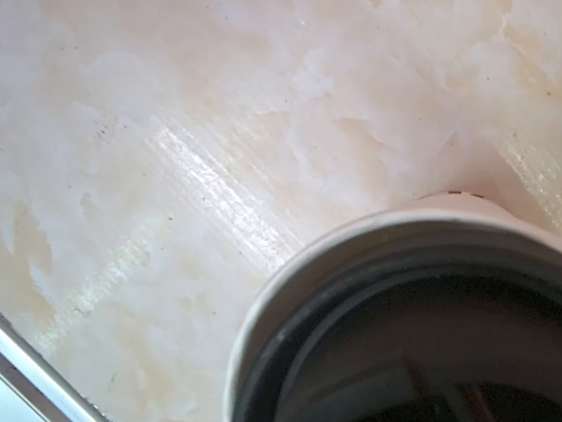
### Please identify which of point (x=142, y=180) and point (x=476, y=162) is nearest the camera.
point (x=476, y=162)

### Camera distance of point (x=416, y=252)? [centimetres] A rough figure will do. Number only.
8

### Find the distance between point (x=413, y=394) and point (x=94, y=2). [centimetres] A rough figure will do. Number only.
21

